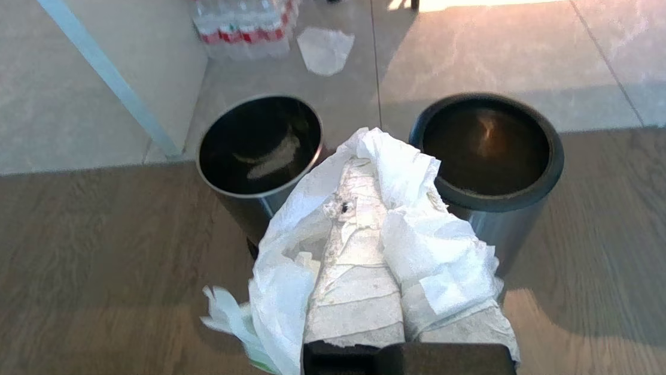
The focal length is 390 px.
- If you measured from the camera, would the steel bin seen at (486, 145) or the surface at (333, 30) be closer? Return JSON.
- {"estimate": "steel bin seen at (486, 145)"}
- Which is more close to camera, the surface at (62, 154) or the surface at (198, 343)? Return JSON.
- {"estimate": "surface at (198, 343)"}
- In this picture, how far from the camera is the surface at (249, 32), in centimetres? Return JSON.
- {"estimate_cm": 108}
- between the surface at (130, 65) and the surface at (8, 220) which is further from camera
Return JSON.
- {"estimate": "surface at (8, 220)"}
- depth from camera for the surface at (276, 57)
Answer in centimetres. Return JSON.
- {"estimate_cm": 115}
